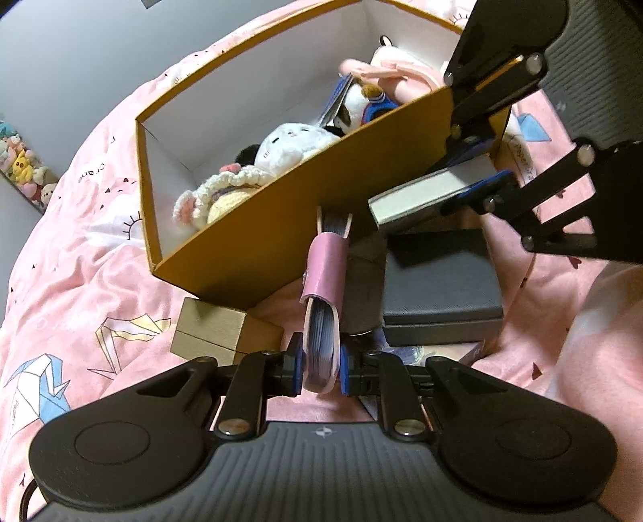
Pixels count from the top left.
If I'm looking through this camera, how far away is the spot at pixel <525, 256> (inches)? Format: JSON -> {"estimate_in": 7.8}
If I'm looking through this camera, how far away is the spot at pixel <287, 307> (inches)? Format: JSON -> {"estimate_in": 9.5}
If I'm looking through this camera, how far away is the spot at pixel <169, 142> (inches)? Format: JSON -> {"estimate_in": 11.7}
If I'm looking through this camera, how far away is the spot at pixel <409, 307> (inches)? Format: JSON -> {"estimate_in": 6.6}
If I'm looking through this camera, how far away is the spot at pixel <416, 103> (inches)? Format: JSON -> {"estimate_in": 6.0}
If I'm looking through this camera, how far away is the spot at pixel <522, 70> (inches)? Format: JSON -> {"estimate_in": 3.2}
